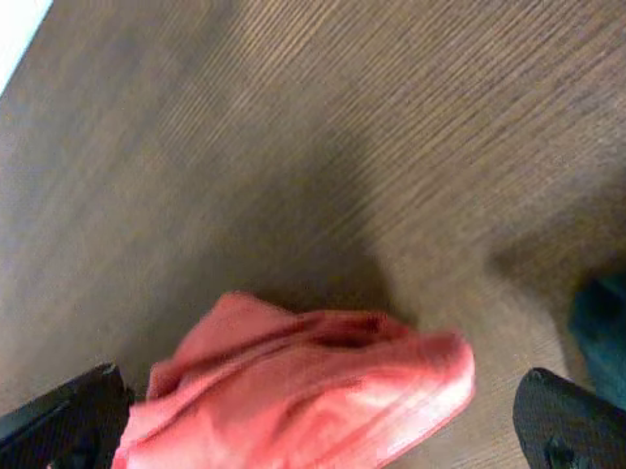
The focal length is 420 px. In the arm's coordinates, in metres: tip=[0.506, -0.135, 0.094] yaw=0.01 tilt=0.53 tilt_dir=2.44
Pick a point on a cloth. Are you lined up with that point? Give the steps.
Cloth: pixel (320, 388)
Going straight down, the gripper lands at: (414, 294)
Gap right in the picture ≈ -0.016 m
Gap up in the picture ≈ -0.019 m
Picture right, in the arm's axes = (cos(yaw), sin(yaw)) = (cos(0.01), sin(0.01)) = (1.000, 0.010)
Picture up, in the arm's axes = (-sin(yaw), cos(yaw)) = (-0.010, 1.000)
Move = gap right * picture right + gap up * picture up = -0.016 * (1.000, 0.010) + (-0.019) * (-0.010, 1.000) = (-0.016, -0.019) m
Goal = tip + move = (0.506, -0.135) + (-0.016, -0.019) = (0.490, -0.154) m
Distance to move = sqrt((-0.016)^2 + (-0.019)^2) = 0.025 m
Lined up (within 0.02 m)? 0.025 >= 0.02, so no
